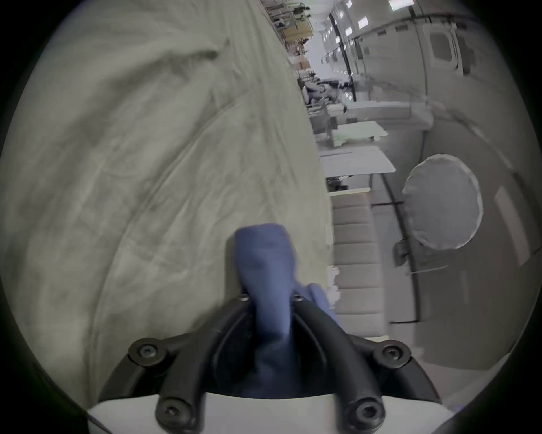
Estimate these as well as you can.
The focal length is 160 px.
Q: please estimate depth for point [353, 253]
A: 0.988m.
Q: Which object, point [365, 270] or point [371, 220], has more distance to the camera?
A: Point [371, 220].
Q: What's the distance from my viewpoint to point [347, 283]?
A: 0.908m.
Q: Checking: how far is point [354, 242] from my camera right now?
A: 1.023m.
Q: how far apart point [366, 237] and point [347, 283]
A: 0.352m.
